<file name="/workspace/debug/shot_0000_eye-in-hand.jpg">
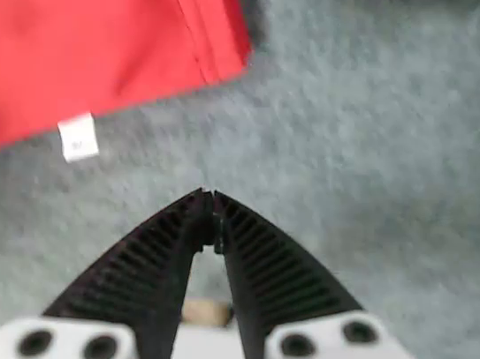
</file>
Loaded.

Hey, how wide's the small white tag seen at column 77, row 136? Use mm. 18 millimeters
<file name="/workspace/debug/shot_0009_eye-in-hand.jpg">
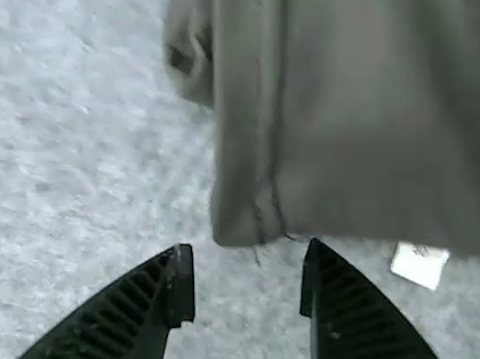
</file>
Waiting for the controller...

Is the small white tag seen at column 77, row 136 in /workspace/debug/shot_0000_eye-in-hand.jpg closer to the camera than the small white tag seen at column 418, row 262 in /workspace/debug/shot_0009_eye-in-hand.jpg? no
